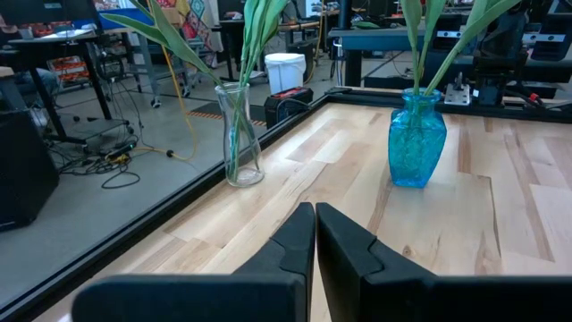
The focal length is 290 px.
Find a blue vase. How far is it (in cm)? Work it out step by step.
Location: (417, 130)
Edge pixels: (417, 95), (417, 187)
Span in pixels = 187 - 95 = 92 px
Actual span ≈ 12.3 cm
Depth = focal length · actual span / span in pixels = 290 · 12.3 / 92 = 38.8 cm
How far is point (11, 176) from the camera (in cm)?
168.2
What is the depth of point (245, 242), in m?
0.320
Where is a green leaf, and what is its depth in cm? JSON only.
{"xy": [147, 30], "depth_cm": 28.4}
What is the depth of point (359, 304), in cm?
6.0
